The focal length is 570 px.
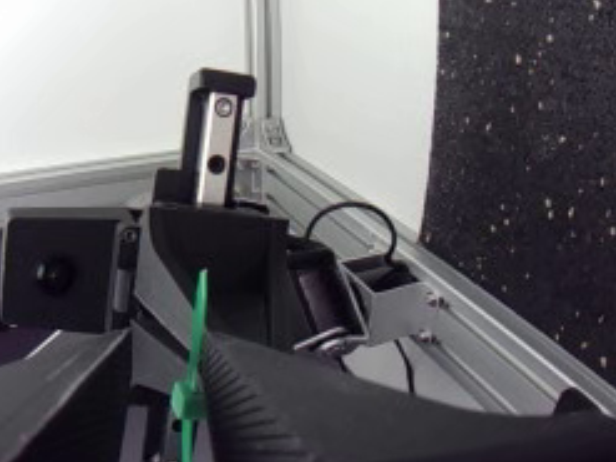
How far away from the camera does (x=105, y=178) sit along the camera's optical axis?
0.75 metres

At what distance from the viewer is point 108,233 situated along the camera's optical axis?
20.5 centimetres

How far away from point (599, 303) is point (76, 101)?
667 millimetres

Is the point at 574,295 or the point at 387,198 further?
the point at 387,198

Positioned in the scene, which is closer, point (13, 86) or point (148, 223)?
point (148, 223)

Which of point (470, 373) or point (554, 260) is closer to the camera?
point (554, 260)

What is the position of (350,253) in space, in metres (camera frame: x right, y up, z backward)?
(0.047, -0.025, -0.630)

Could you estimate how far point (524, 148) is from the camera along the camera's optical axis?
40.9cm

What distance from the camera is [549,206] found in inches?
15.63

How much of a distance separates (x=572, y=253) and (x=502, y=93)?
0.431 ft

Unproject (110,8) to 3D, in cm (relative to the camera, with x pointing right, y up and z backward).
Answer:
(-25.4, 29.8, -68.2)

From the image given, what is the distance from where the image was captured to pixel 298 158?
783mm

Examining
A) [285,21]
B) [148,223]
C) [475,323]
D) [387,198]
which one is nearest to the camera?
[148,223]

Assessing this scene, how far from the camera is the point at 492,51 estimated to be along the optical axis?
41.5 cm

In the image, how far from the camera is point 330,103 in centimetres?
68.2

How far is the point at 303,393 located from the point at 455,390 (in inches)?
20.51

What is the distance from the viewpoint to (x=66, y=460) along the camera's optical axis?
6.0 centimetres

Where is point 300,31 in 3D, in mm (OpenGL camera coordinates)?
(-3, 260, -715)

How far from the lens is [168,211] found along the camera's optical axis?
180 millimetres

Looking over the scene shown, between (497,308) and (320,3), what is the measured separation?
41.4cm

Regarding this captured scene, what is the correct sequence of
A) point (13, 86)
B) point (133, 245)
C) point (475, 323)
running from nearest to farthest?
point (133, 245), point (475, 323), point (13, 86)

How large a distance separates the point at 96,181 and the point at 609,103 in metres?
0.64

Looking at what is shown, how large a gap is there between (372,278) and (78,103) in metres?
0.47
